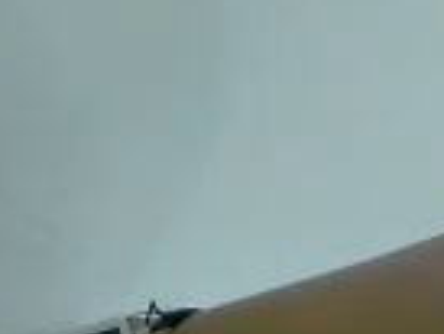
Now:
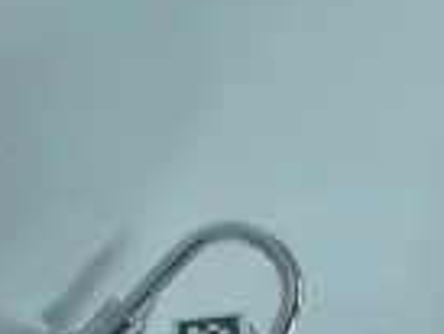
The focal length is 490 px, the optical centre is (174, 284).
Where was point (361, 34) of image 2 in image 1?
[368, 126]
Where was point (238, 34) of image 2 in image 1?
[260, 129]
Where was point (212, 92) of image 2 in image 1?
[237, 182]
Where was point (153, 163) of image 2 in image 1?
[184, 248]
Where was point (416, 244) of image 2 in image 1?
hidden
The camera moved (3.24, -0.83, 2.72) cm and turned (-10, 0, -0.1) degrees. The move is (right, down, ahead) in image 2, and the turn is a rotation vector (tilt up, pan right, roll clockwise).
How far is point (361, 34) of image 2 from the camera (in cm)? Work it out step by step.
In image 1: (368, 126)
Lens distortion: too large to triangulate
Depth ≈ 58.9 cm
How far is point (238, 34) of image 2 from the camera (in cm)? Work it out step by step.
In image 1: (260, 129)
Lens distortion: too large to triangulate
Depth ≈ 47.2 cm
